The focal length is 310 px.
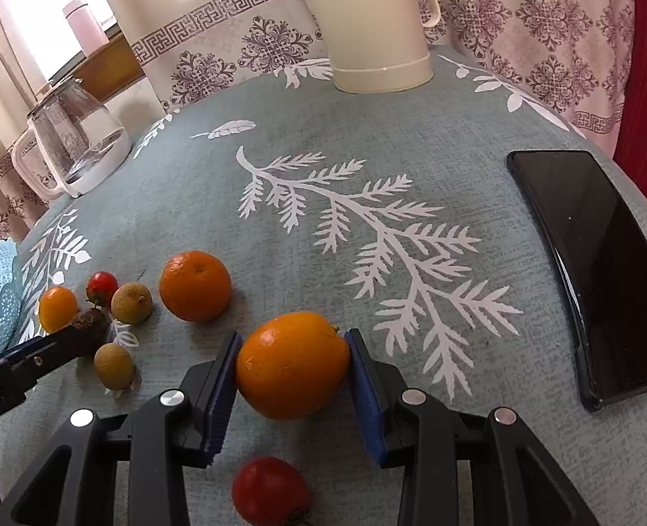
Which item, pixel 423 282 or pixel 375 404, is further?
pixel 423 282

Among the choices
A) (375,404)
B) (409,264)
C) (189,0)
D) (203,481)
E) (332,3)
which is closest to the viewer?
(375,404)

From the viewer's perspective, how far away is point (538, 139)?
0.184m

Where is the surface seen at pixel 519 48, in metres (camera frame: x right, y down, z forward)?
(0.435, -0.448, 0.452)

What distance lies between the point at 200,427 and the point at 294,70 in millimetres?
486

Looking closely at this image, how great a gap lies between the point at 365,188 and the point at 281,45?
43.8 cm

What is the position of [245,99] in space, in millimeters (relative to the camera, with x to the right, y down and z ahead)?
(-107, -236, 397)

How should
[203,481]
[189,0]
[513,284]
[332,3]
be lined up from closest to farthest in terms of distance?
1. [203,481]
2. [513,284]
3. [332,3]
4. [189,0]

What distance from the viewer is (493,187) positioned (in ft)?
0.560

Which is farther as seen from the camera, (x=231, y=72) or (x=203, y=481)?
(x=231, y=72)

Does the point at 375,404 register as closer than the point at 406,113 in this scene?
Yes

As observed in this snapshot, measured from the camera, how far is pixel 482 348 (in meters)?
0.116

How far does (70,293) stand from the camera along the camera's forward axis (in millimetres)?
200

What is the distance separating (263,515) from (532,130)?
28.6cm

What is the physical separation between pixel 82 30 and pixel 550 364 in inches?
34.07

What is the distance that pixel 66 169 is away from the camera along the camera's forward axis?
0.386 m

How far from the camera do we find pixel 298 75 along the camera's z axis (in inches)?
15.96

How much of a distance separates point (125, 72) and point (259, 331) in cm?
68.8

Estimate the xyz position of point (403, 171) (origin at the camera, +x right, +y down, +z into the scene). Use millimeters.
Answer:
(55, -61, 202)

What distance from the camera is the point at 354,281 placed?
155mm

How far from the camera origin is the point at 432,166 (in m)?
0.198

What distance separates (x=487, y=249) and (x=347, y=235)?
78 mm

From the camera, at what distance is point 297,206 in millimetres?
204
